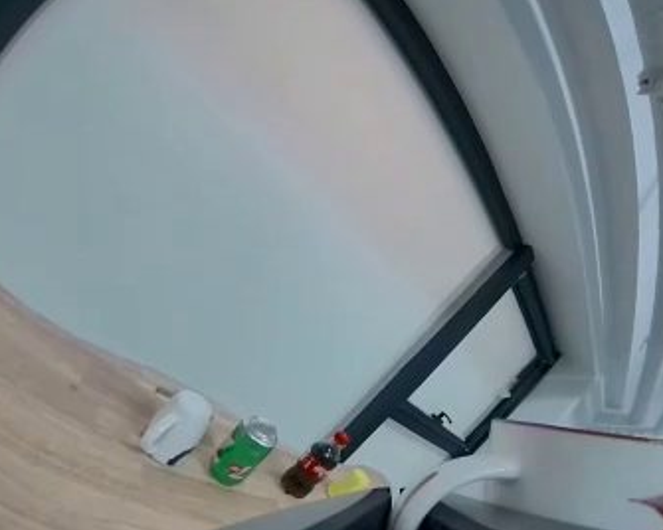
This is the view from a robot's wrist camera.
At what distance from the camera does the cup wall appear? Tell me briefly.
Estimated at 57 mm.
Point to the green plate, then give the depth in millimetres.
I can't find the green plate in this picture.
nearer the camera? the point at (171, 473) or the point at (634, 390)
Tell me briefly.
The point at (171, 473), I think.
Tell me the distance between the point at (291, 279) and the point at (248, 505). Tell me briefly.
~619 mm
